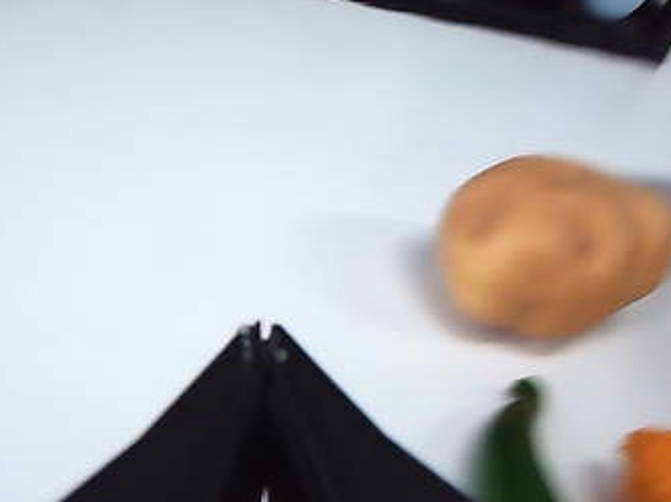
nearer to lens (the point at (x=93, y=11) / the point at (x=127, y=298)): The point at (x=127, y=298)
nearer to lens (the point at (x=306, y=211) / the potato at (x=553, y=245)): The potato at (x=553, y=245)
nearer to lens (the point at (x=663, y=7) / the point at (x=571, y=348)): The point at (x=571, y=348)
